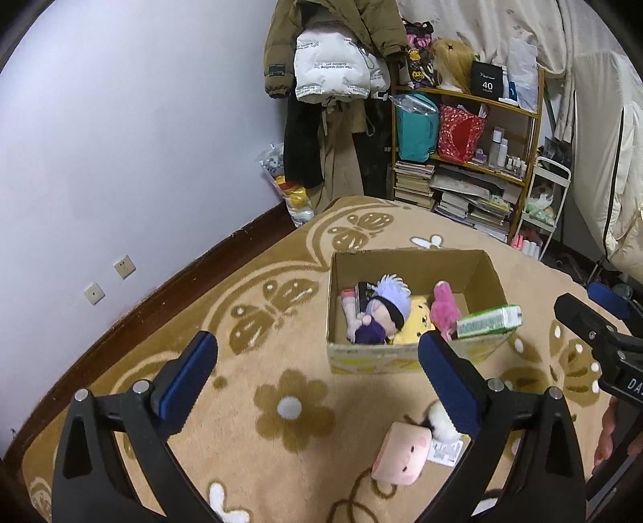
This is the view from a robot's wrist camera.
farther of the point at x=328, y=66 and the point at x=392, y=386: The point at x=328, y=66.
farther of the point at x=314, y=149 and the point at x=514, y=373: The point at x=314, y=149.
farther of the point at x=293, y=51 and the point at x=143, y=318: The point at x=143, y=318.
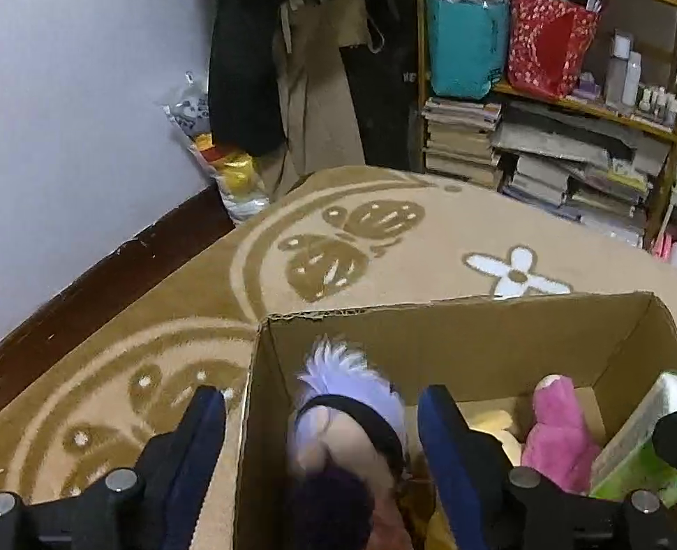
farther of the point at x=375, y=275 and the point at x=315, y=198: The point at x=315, y=198.
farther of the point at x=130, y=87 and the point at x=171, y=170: The point at x=171, y=170.
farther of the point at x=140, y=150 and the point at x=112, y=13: The point at x=140, y=150.
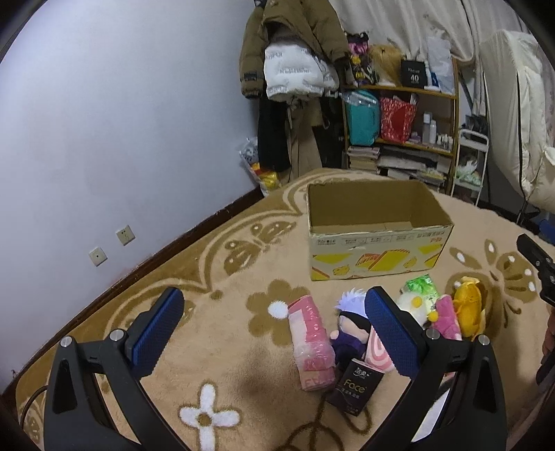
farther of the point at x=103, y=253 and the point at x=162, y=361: The point at x=103, y=253.
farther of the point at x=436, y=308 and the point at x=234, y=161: The point at x=234, y=161.
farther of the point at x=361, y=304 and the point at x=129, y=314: The point at x=129, y=314.
